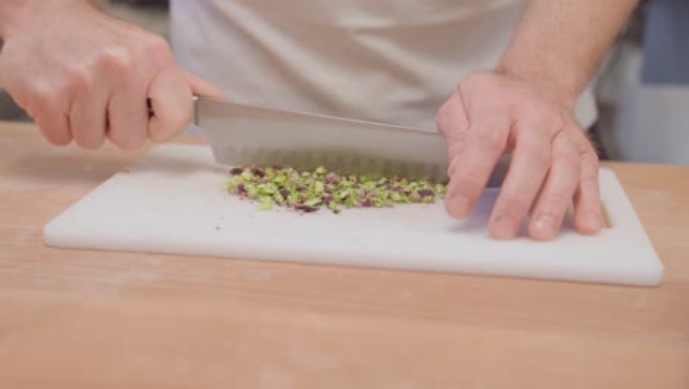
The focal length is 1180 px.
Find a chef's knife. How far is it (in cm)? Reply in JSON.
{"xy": [317, 142], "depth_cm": 81.4}
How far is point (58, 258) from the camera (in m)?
0.705
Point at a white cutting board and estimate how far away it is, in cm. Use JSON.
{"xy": [345, 237], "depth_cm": 71.5}
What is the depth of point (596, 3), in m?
0.871
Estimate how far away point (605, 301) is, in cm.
66.5
